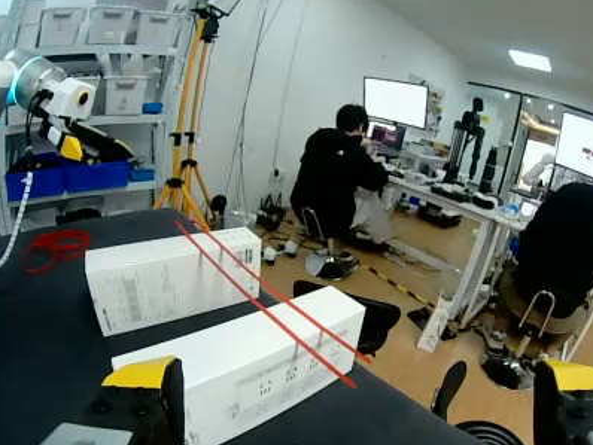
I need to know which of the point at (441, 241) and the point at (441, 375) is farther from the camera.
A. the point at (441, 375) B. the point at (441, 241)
B. the point at (441, 241)
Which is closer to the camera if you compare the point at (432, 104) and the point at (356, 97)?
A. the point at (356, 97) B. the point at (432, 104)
A. the point at (356, 97)
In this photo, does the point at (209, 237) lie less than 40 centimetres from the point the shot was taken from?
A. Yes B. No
B. No
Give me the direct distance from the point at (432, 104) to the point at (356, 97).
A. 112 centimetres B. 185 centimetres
B. 185 centimetres
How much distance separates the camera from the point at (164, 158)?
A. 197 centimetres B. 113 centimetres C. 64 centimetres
A. 197 centimetres
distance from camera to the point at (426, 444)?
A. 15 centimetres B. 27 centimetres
B. 27 centimetres
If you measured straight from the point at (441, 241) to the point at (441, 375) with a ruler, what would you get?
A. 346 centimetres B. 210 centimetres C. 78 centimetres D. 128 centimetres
B. 210 centimetres
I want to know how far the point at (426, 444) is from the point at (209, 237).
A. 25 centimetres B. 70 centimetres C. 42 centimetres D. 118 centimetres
C. 42 centimetres
